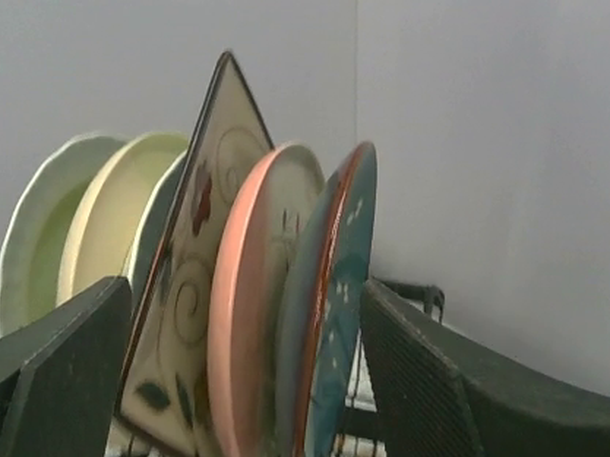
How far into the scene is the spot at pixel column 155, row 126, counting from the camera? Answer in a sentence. Looking through the camera, the spot at pixel column 155, row 126 is about 56 cm away.
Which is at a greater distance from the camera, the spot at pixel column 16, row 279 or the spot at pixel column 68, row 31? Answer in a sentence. In terms of distance to the camera, between the spot at pixel column 16, row 279 and the spot at pixel column 68, row 31 the larger belongs to the spot at pixel column 68, row 31.
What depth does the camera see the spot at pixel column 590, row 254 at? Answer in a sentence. In camera coordinates, the spot at pixel column 590, row 254 has a depth of 61 cm.
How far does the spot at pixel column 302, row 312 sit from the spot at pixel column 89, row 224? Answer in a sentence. The estimated distance from the spot at pixel column 302, row 312 to the spot at pixel column 89, row 224 is 12 cm.
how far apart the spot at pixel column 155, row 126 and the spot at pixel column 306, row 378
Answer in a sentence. The spot at pixel column 155, row 126 and the spot at pixel column 306, row 378 sit about 38 cm from each other.
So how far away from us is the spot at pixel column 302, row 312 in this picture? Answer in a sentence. The range from the camera to the spot at pixel column 302, row 312 is 27 cm.
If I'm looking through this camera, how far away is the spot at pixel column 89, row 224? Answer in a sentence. The spot at pixel column 89, row 224 appears at a camera distance of 30 cm.
